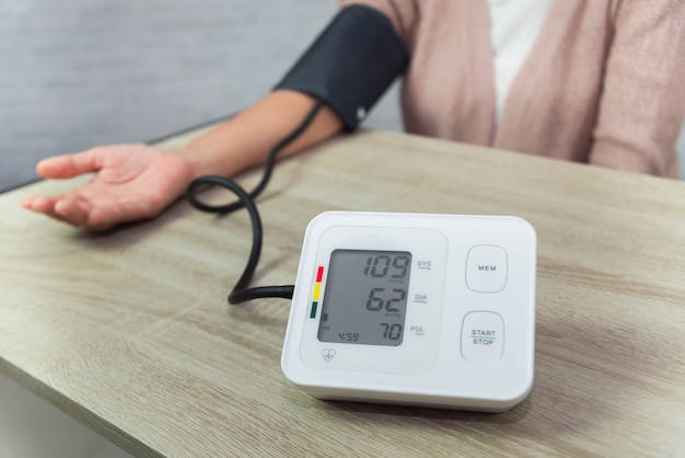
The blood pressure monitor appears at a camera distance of 58.2 centimeters.
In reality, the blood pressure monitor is 14.9 centimeters wide.
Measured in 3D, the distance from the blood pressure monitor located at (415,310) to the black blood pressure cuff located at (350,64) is 38.5 centimeters.
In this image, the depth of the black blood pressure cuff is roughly 90.4 centimeters.
